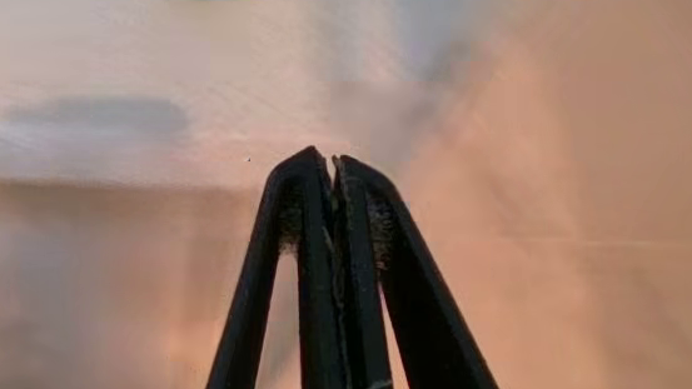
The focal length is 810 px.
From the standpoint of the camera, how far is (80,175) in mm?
320

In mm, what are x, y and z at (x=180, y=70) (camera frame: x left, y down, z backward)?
(67, -50, -323)

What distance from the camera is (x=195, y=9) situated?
0.34 meters

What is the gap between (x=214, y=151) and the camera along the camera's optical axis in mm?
320

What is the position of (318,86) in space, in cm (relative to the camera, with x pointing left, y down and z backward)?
(1.2, -4.4, -33.4)

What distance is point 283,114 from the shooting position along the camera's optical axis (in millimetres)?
325

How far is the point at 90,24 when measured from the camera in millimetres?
324

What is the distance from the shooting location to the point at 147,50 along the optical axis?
0.32 metres

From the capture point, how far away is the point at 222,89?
0.32 m

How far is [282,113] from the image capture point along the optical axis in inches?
12.80

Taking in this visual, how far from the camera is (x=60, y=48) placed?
31.6 centimetres
